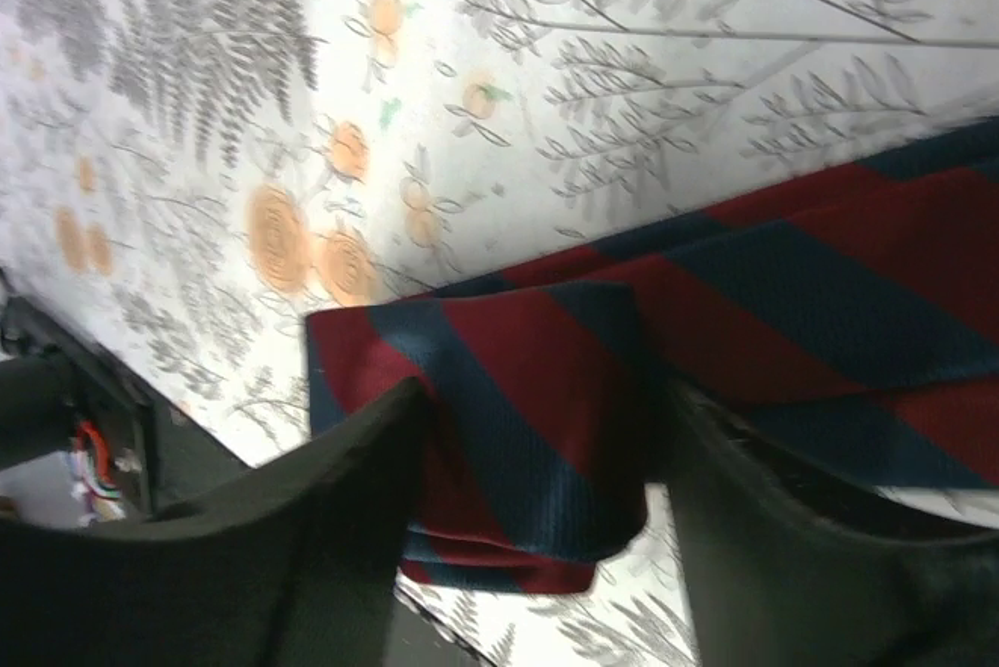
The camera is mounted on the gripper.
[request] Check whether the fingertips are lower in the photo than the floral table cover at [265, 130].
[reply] yes
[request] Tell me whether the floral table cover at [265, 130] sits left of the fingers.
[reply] yes
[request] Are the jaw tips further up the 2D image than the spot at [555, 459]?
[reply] yes
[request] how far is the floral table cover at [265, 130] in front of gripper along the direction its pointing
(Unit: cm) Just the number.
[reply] 11.5
